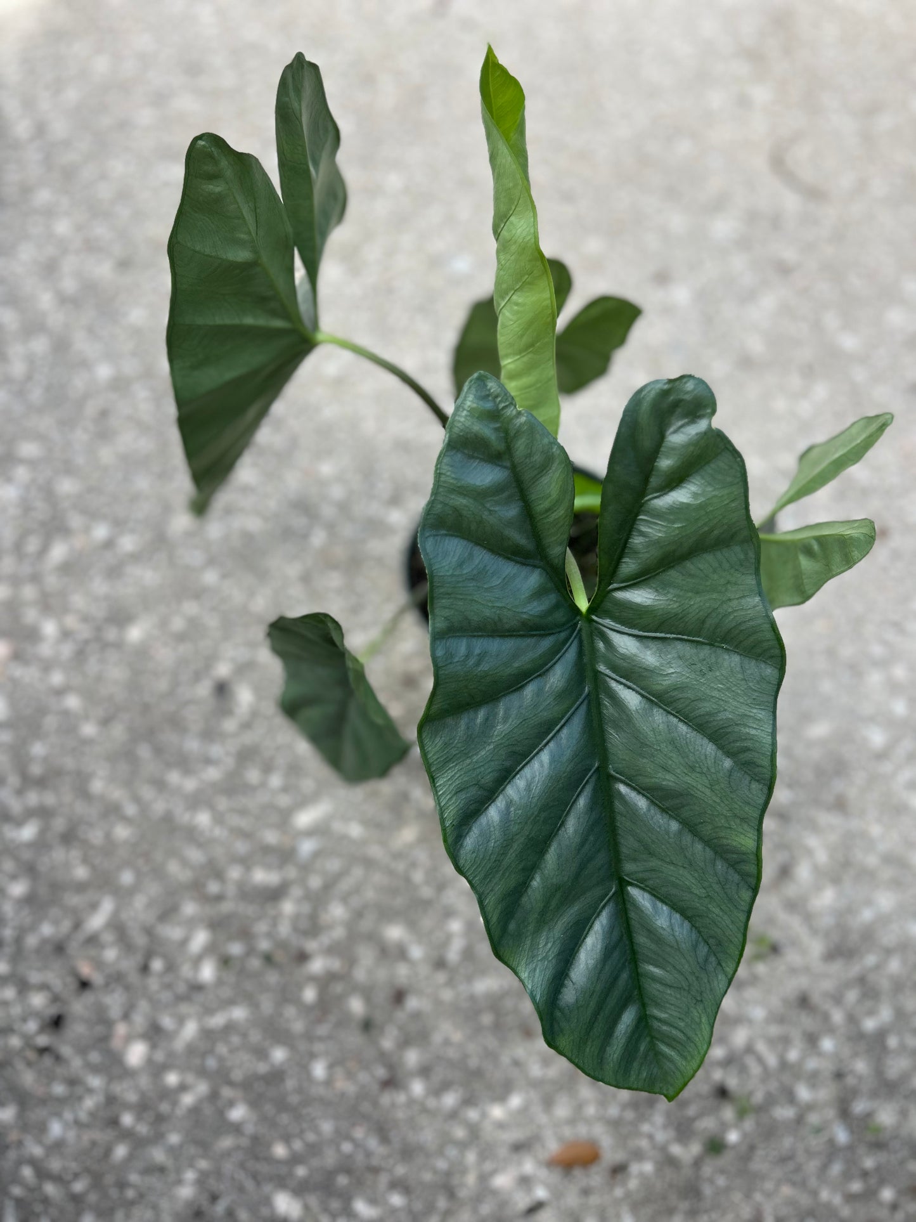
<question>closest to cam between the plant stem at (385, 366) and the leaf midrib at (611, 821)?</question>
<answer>The leaf midrib.</answer>
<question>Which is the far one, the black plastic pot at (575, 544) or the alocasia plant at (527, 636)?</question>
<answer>The black plastic pot.</answer>
